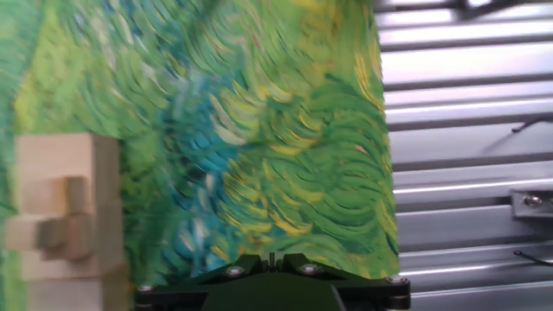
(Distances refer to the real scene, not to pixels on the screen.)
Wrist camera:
**dist the spot at (206, 30) to the spot at (378, 187)? Roughly is fine. Tell me briefly.**
About 23 centimeters, straight-line.

**Can you tell how far the spot at (255, 136) is from the camera? Roughly is fine. Tell me briefly.**
About 38 centimeters from the camera.

**i need the depth for the spot at (378, 187)
Roughly is fine. Tell me briefly.**
Roughly 39 centimeters from the viewpoint.

